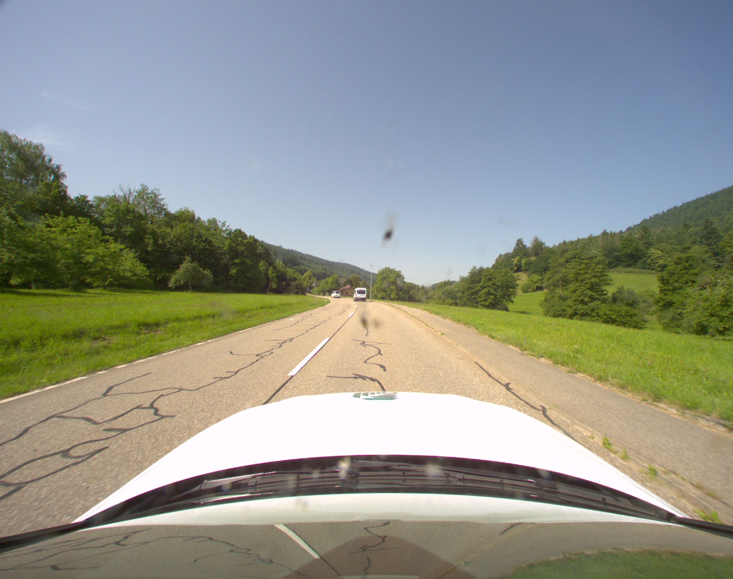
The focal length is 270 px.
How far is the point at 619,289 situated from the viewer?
7888 cm

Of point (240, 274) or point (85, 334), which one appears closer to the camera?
point (85, 334)

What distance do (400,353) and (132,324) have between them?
27.6ft

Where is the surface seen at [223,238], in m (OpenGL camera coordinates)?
(-33.12, 10.96, -61.27)

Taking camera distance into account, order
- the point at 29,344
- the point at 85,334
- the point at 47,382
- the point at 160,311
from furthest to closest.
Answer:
the point at 160,311 > the point at 85,334 > the point at 29,344 > the point at 47,382

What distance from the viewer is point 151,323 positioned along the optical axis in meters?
9.33

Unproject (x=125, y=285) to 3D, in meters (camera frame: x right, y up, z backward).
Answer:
(-38.15, 0.39, -42.58)

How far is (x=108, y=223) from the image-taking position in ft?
155

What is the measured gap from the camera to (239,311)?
1492cm

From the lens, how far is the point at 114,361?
5.86 meters

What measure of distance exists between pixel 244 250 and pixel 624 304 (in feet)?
306

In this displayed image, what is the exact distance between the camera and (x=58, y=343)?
20.9 ft

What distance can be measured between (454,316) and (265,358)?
981cm

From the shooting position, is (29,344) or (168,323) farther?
(168,323)

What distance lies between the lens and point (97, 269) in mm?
28591

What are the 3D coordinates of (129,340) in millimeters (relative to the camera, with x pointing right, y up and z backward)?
(-6764, -1452, -7657)

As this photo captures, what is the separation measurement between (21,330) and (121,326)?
2.15m

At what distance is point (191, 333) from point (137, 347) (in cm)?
195

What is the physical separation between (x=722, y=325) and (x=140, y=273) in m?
55.8

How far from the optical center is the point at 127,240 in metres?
48.9

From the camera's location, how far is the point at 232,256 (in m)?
62.0

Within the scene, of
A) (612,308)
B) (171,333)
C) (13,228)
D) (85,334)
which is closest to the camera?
(85,334)

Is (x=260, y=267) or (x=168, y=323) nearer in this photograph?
(x=168, y=323)
